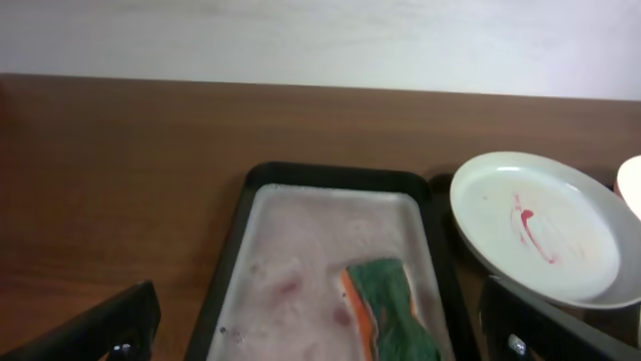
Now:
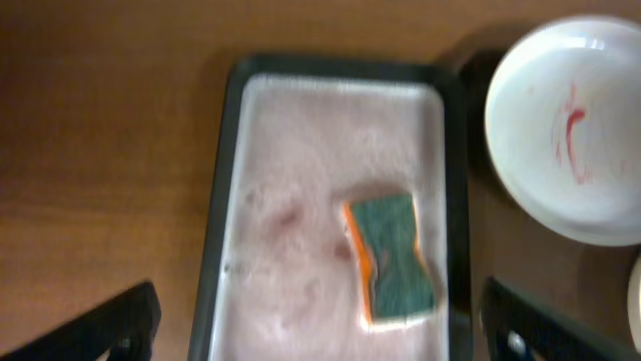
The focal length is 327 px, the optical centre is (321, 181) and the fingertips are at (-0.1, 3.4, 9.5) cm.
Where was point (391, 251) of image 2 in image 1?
[389, 306]
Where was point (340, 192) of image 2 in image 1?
[336, 265]
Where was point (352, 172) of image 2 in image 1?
[347, 251]
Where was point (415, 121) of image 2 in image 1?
[397, 217]
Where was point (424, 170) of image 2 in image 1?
[410, 251]
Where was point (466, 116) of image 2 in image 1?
[439, 219]
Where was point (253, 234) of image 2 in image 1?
[253, 299]
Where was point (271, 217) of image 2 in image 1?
[272, 285]
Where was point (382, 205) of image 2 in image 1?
[376, 266]
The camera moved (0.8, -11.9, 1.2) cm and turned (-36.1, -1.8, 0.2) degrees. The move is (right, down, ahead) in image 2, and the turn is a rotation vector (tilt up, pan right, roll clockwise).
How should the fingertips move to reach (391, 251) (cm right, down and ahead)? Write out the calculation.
Match in image 1: (389, 306)
Lens distortion: small
Without the rotation = (389, 306) rotated by (36.1, 1.8, -0.2) degrees = (398, 92)
Parallax in y = 92 - 251 = -159 px
Pixels from centre = 92 - 181 = -89 px
Depth = (focal length * move down - pixels from centre * move ahead) / parallax = (327 * (-11.9) - (-89) * 1.2) / (-159) = (-3891.3 - (-106.8)) / (-159) = -3784.5 / (-159) = 23.8 cm
Right of the camera = (x - centre x) * depth / focal length = (391 - 321) * 23.8 / 327 = 5.1 cm
Down from the camera = (y - centre y) * depth / focal length = (251 - 181) * 23.8 / 327 = 5.1 cm
From the fingertips = (right, down, depth) - fingertips = (5.1, 5.1, 23.8) - (-0.1, 3.4, 9.5) = (5.2, 1.7, 14.3) cm
If I closed now, would that point be between the fingertips? no
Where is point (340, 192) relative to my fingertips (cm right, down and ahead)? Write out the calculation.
Match in image 1: (336, 265)
Lens distortion: small
Without the rotation = (336, 265) rotated by (36.1, 1.8, -0.2) degrees = (347, 51)
Parallax in y = 51 - 192 = -141 px
Pixels from centre = 51 - 181 = -130 px
Depth = (focal length * move down - pixels from centre * move ahead) / parallax = (327 * (-11.9) - (-130) * 1.2) / (-141) = (-3891.3 - (-156)) / (-141) = -3735.3 / (-141) = 26.5 cm
Right of the camera = (x - centre x) * depth / focal length = (340 - 321) * 26.5 / 327 = 1.5 cm
Down from the camera = (y - centre y) * depth / focal length = (192 - 181) * 26.5 / 327 = 0.9 cm
From the fingertips = (right, down, depth) - fingertips = (1.5, 0.9, 26.5) - (-0.1, 3.4, 9.5) = (1.6, -2.5, 17.0) cm
If I closed now, would that point be between the fingertips? no
